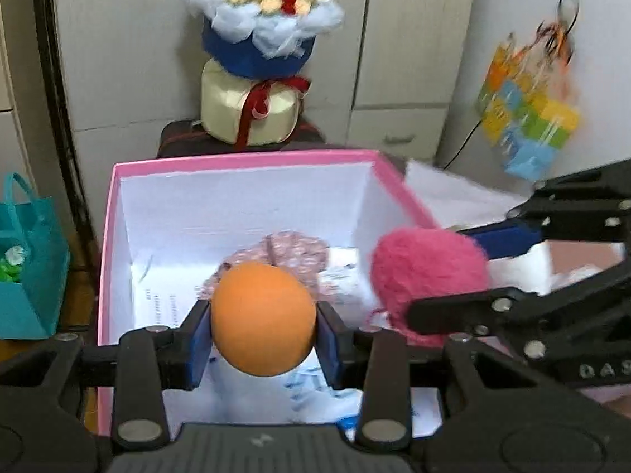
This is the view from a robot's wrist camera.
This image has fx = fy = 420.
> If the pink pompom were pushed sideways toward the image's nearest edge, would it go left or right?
right
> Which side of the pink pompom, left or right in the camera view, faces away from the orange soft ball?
right
